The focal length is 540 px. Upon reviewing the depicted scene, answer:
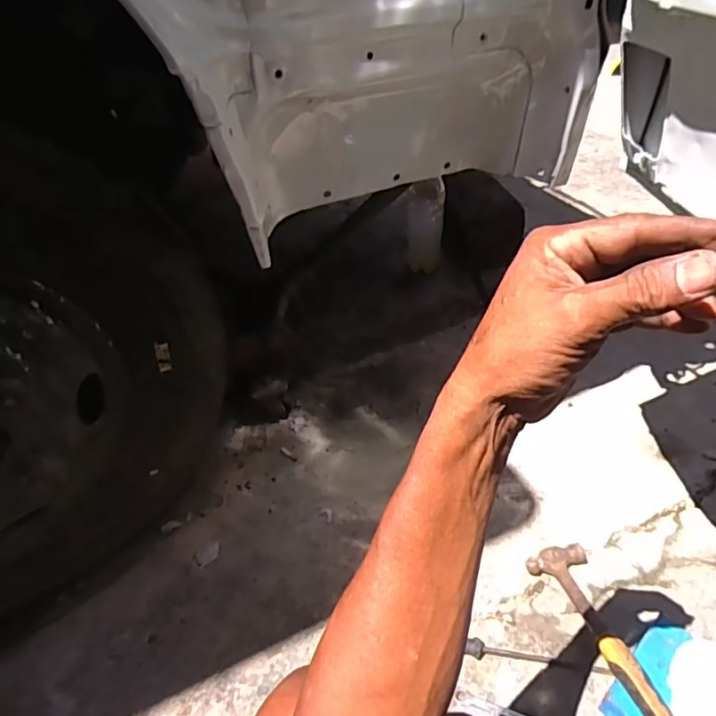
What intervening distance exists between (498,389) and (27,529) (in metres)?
0.679

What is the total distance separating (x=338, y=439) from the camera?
3.423 feet

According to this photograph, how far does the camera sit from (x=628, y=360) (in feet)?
3.876

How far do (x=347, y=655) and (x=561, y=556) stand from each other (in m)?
0.622

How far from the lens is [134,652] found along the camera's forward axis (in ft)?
2.422

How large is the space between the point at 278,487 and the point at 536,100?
719 millimetres

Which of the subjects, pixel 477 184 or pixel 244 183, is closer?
pixel 244 183

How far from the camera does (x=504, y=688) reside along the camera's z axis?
27.46 inches

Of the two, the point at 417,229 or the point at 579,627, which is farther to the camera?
the point at 417,229

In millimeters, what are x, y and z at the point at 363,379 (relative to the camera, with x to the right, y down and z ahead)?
(13, 49, 1165)

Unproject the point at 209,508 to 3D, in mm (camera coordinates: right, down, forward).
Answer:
(-254, 259, 918)

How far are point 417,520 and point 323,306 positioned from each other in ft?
3.013

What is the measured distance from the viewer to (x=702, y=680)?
645 mm

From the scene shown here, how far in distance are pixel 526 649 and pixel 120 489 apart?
2.025 ft

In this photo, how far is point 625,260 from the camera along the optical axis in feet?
0.870

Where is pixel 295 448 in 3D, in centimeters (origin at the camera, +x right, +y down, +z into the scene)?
(-11.8, 17.2, 101.9)

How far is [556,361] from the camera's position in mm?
257

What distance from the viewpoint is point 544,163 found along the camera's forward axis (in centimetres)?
76.4

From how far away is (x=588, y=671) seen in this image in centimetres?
71.2

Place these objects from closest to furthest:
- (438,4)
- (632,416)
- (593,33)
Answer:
(438,4), (593,33), (632,416)

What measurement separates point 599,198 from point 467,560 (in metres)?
1.801

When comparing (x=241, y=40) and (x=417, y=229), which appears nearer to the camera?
(x=241, y=40)

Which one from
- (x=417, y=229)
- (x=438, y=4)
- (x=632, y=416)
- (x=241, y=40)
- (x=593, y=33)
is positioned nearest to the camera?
(x=241, y=40)
